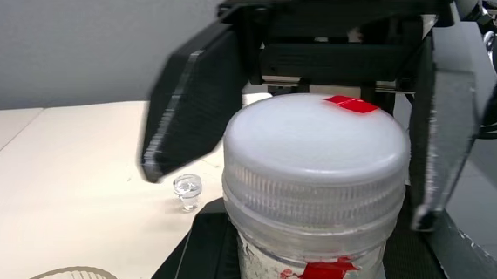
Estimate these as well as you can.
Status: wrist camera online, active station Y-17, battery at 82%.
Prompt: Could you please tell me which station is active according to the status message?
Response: The active station is Y-17.

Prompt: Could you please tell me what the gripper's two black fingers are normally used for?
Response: They are normally used for grasping and holding objects.

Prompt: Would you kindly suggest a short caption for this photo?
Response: Robot gripper over a white-lidded container

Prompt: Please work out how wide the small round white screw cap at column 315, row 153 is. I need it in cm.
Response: 3.3

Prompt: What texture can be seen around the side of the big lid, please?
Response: Fine vertical ridges

